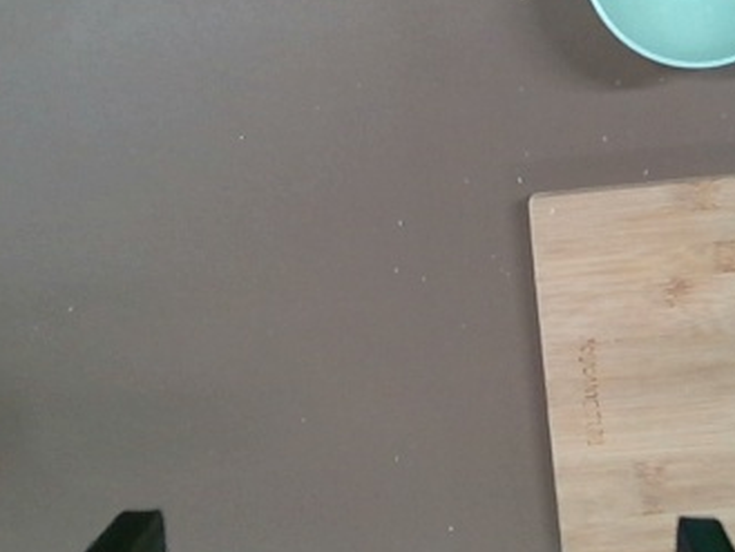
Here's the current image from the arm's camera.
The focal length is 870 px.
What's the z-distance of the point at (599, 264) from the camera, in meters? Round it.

About 0.49m

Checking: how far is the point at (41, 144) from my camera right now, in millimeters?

About 549mm

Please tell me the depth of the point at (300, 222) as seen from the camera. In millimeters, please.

About 531mm

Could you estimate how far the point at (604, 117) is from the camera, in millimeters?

About 481mm

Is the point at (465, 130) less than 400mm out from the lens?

No

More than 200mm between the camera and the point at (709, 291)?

Yes

